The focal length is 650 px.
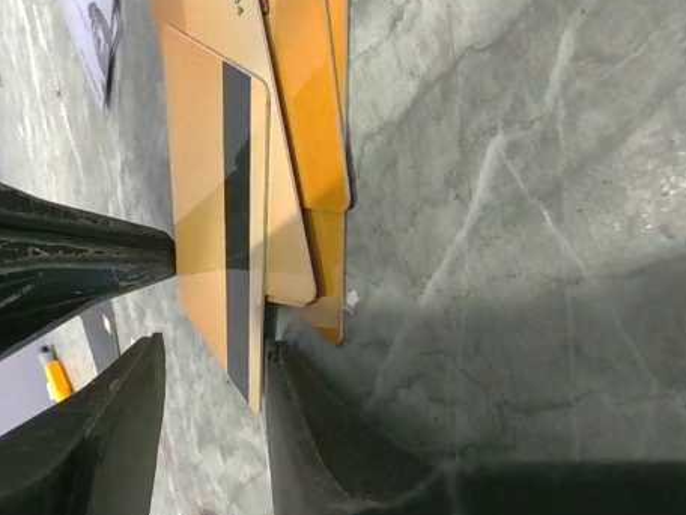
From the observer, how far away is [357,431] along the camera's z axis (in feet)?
0.299

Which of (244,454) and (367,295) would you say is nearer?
(367,295)

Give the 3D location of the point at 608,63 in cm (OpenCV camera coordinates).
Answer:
(2.5, -1.9, 6.9)

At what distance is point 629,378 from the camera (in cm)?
7.5

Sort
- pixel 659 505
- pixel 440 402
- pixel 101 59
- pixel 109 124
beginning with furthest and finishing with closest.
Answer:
1. pixel 109 124
2. pixel 101 59
3. pixel 440 402
4. pixel 659 505

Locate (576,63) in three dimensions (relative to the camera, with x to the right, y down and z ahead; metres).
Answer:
(0.023, -0.020, 0.071)

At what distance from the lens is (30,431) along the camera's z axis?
3.32 inches

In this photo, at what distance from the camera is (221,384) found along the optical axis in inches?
7.74

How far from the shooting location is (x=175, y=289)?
0.215 meters

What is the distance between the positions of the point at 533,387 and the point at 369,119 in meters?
0.045

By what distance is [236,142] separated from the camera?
13.4 cm

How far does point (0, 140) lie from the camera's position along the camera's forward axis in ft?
2.067

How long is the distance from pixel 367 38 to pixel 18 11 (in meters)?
0.331

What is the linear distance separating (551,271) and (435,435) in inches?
1.55

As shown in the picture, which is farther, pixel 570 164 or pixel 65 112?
pixel 65 112

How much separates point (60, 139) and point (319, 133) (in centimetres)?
26.7

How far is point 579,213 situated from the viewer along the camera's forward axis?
0.248ft

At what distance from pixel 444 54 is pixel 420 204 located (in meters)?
0.021

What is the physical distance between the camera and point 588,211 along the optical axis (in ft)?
0.244

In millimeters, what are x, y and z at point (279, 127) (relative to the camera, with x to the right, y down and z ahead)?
(-12, -24, 119)

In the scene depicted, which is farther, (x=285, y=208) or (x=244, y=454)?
(x=244, y=454)

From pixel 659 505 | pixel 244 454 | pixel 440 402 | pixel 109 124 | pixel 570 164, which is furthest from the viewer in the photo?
pixel 109 124

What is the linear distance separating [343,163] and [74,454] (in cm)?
6.1
